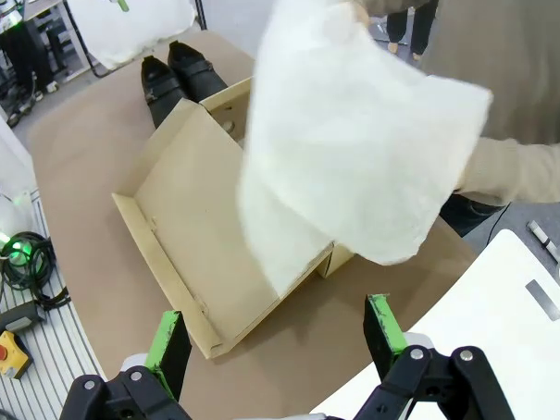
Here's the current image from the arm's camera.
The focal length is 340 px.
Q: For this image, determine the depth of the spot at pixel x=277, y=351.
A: 439 millimetres
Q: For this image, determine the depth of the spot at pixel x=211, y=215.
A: 476 millimetres
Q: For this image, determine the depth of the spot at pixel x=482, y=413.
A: 62 millimetres
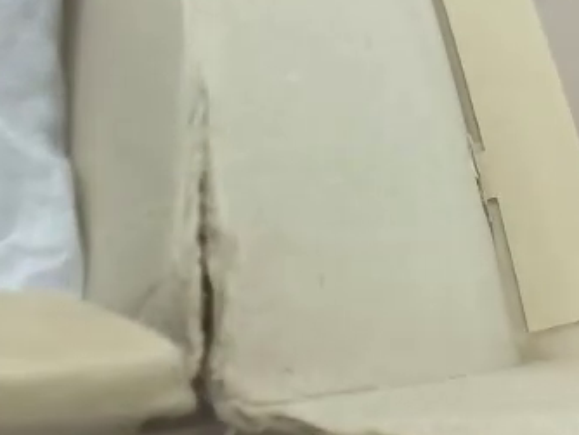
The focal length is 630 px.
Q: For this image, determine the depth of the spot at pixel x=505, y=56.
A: 259 millimetres
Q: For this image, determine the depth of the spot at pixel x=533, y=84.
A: 252 millimetres
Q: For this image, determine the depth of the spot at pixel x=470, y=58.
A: 266 millimetres
